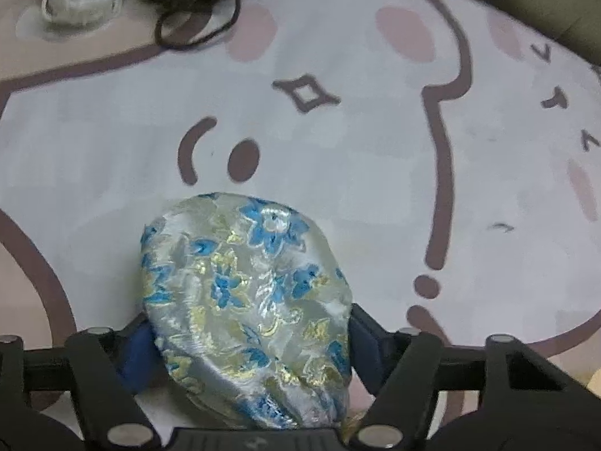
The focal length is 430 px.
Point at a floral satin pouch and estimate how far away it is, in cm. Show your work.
Location: (244, 287)
Edges: (146, 310), (349, 310)
Size in the image = 349 − 146 = 203 px
Physical size ≈ 6.3 cm
Depth = focal length × physical size / size in the image = 430 × 6.3 / 203 = 13.3 cm
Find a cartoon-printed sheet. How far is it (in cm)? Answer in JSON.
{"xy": [484, 182], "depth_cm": 22.7}
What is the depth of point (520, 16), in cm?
29.2
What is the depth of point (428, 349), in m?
0.093
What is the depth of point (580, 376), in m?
0.197
